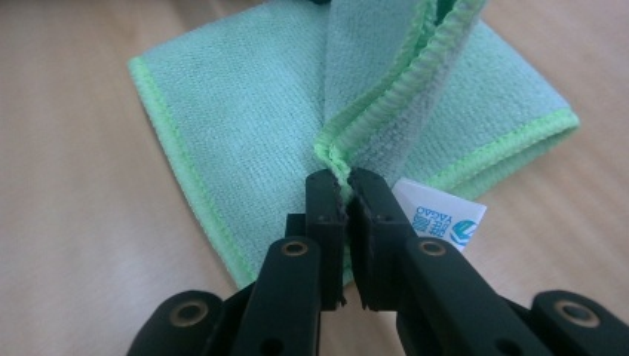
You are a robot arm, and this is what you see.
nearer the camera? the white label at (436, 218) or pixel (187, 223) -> the white label at (436, 218)
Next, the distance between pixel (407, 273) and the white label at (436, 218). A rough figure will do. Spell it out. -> one inch
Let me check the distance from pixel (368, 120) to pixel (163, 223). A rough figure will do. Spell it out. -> three inches
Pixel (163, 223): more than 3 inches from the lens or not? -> yes
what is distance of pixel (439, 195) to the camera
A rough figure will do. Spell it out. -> three inches
